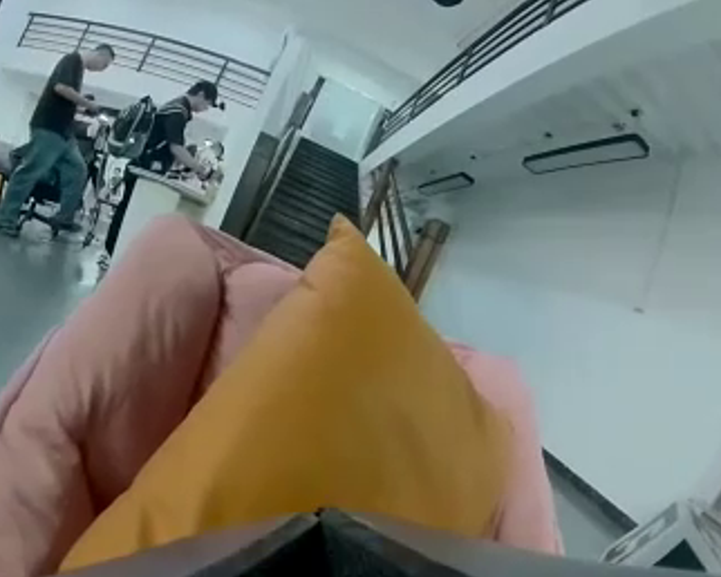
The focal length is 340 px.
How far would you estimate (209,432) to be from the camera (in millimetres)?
192

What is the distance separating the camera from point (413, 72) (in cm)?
580.9

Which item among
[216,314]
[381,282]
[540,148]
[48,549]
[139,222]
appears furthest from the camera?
[540,148]

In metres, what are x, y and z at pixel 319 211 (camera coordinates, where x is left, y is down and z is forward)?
(0.481, -0.930, 4.043)

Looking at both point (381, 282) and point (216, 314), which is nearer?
point (381, 282)

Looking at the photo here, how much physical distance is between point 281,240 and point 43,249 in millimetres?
2090

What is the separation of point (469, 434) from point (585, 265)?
2.955 m

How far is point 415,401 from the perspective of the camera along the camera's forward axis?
11.37 inches

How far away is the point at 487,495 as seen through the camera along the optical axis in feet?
1.085

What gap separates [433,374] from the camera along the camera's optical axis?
0.327 metres

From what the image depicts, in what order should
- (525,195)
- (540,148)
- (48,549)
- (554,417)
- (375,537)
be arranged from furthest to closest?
(525,195) > (540,148) > (554,417) > (48,549) > (375,537)

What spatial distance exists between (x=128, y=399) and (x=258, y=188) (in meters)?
2.079

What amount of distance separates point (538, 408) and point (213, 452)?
293.2 cm

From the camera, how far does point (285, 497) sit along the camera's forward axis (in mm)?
187

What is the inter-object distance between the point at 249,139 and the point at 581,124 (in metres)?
2.569

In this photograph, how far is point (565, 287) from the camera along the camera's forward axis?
2775 mm

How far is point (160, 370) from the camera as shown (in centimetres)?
29.9

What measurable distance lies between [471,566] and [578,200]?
11.887ft

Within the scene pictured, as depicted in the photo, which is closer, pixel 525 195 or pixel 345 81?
pixel 525 195

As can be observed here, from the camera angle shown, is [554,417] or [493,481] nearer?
[493,481]

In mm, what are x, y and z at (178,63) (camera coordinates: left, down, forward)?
(2941, -3991, 4919)

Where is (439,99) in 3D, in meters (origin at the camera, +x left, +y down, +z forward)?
(-0.851, -1.987, 3.431)

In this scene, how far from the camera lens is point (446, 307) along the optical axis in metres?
4.257
